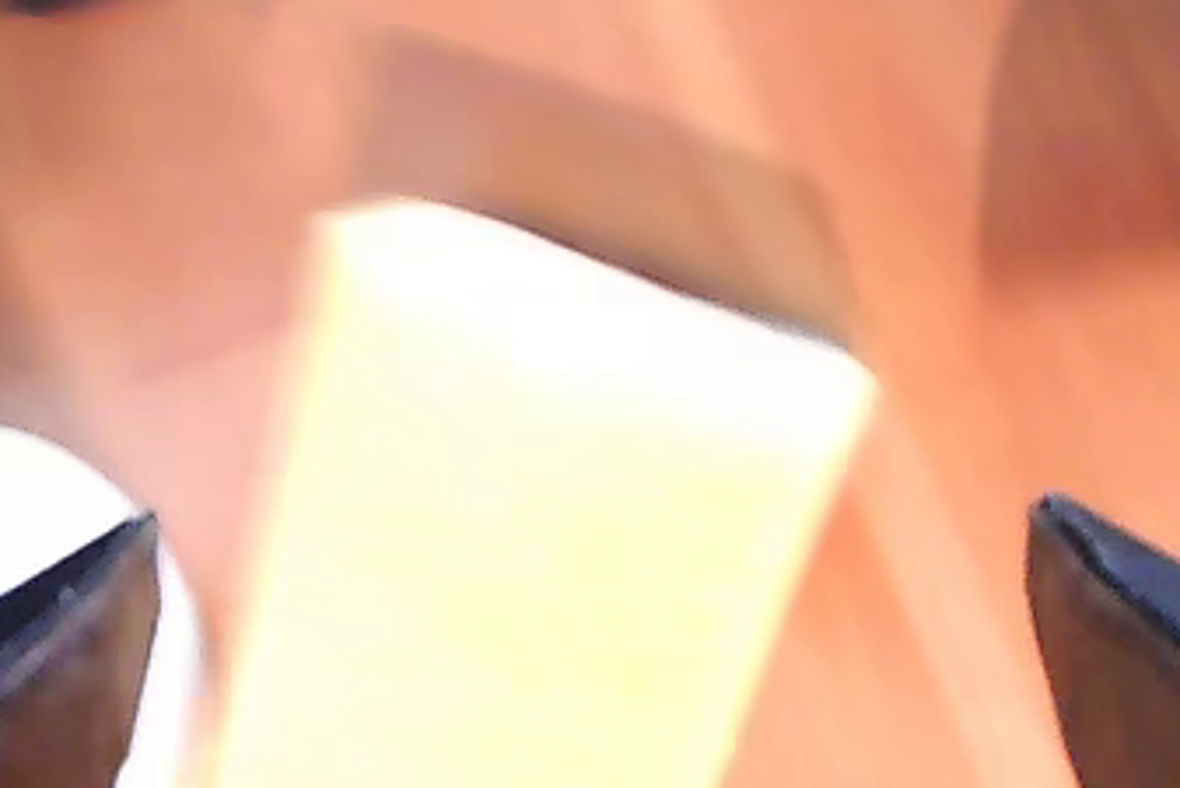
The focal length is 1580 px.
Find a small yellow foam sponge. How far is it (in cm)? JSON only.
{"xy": [561, 471], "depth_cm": 15.3}
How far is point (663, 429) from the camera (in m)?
0.147
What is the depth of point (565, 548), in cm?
15.5
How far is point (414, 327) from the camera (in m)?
0.157
